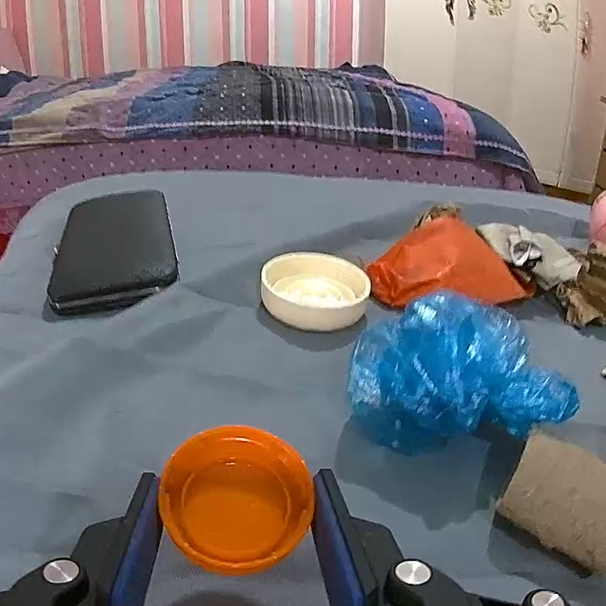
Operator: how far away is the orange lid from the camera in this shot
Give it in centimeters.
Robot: 11.8
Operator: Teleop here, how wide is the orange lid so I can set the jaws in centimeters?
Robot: 3.9
